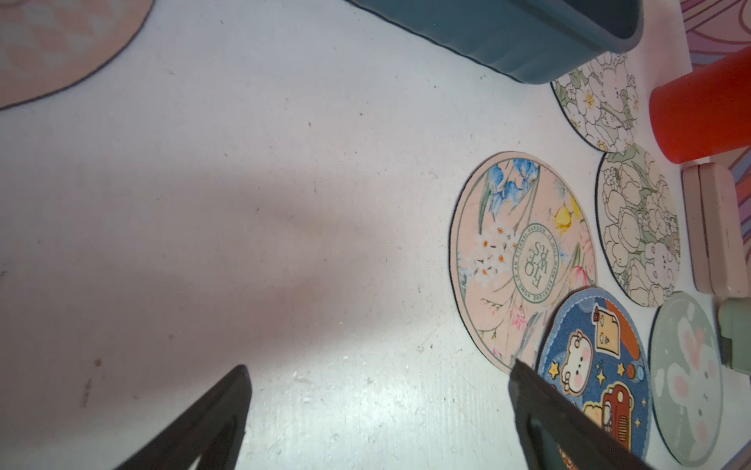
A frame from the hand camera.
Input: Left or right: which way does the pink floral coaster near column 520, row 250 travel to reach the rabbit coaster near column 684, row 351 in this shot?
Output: right
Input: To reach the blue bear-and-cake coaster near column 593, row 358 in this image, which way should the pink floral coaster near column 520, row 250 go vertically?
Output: down
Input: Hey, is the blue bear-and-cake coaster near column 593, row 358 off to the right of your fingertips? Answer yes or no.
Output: yes
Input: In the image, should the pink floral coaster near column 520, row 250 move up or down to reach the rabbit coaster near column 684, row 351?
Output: down
